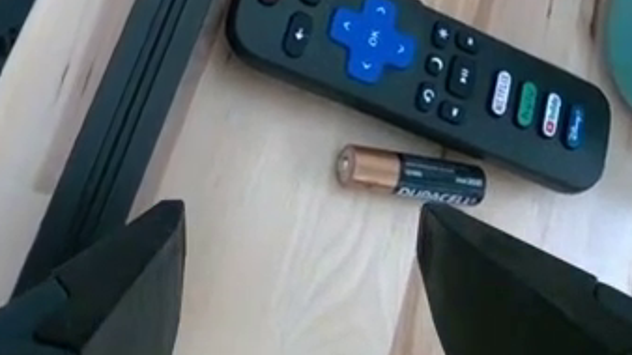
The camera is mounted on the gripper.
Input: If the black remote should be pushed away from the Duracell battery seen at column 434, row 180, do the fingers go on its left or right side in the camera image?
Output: Right.
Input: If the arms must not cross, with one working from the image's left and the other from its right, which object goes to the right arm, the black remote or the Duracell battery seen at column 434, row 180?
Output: The Duracell battery.
